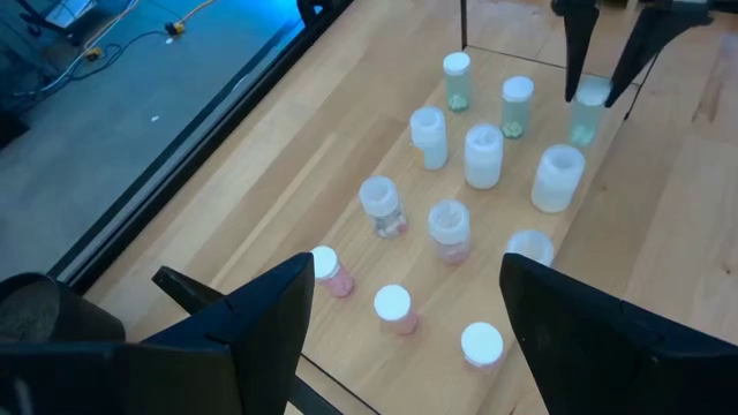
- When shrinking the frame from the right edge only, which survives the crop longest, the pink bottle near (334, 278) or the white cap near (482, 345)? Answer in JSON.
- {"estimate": "the pink bottle"}
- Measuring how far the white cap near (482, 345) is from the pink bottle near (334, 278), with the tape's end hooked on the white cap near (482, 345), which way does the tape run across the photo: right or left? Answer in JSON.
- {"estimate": "left"}
